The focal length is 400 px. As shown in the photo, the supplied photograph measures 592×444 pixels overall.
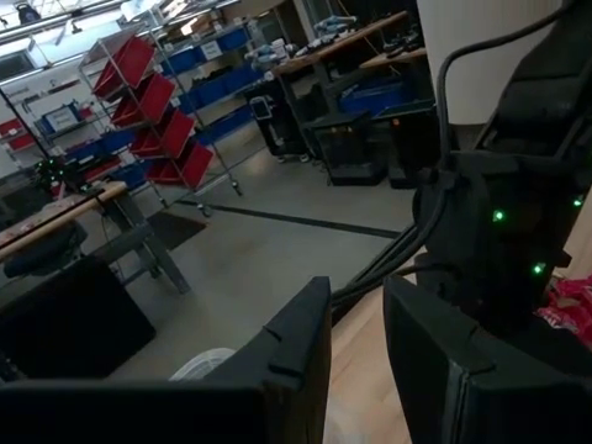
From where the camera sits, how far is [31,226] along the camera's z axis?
2401mm

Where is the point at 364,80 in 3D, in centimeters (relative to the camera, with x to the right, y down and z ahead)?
(61.4, -126.0, 354.6)

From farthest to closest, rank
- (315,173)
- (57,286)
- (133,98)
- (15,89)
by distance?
1. (15,89)
2. (315,173)
3. (133,98)
4. (57,286)

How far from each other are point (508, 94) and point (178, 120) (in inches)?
143.48

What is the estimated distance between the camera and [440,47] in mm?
475

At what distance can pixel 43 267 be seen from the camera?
3002mm

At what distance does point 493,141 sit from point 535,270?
10.4 centimetres

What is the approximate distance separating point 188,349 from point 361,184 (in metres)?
1.784

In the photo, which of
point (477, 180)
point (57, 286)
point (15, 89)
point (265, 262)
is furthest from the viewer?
point (15, 89)

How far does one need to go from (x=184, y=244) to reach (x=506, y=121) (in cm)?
351.9

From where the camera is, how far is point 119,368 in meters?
2.303

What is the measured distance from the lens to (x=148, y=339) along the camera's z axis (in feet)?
8.003

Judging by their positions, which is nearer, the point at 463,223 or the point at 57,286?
the point at 463,223

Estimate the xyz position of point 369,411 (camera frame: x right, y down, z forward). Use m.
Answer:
(0.075, 0.192, 0.398)

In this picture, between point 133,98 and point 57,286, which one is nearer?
point 57,286

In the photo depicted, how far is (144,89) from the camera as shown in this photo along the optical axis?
358.1 centimetres

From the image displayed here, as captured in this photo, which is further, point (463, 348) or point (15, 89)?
point (15, 89)

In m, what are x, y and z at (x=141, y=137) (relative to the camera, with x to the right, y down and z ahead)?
(-1.420, -0.776, 3.738)

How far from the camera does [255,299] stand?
7.685 ft

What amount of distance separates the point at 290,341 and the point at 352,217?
2.698m

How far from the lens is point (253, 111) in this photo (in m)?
4.388

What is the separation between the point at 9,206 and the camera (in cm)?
320.2

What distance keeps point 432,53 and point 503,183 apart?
1.013 ft
